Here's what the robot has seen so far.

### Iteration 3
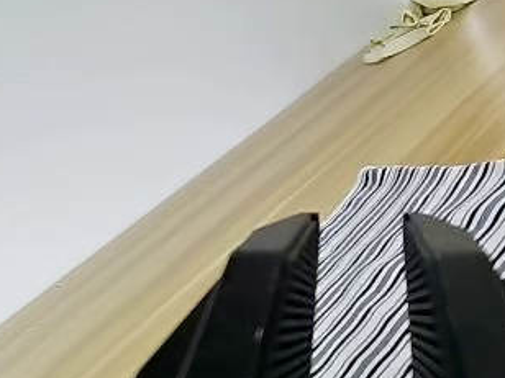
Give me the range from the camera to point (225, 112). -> 33.6 inches
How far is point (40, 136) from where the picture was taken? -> 30.3 inches
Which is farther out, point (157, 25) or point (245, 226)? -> point (157, 25)
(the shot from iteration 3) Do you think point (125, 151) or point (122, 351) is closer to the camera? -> point (122, 351)

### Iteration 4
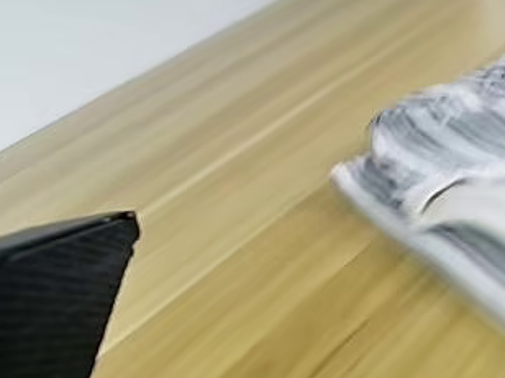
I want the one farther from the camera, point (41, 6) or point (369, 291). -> point (41, 6)
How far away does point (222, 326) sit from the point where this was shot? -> 9.6 inches

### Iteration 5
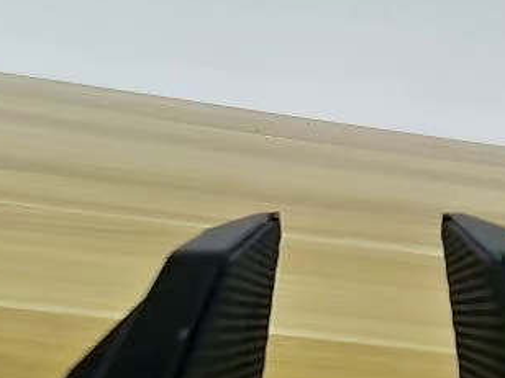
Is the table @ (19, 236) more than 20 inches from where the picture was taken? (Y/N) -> N
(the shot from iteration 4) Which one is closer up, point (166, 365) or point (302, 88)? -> point (166, 365)
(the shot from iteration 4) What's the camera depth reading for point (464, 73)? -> 13.4 inches
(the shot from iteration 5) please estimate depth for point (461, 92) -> 23.2 inches
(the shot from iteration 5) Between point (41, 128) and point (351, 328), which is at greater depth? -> point (41, 128)
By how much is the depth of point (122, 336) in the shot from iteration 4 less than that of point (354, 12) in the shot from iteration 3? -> 25.6 inches
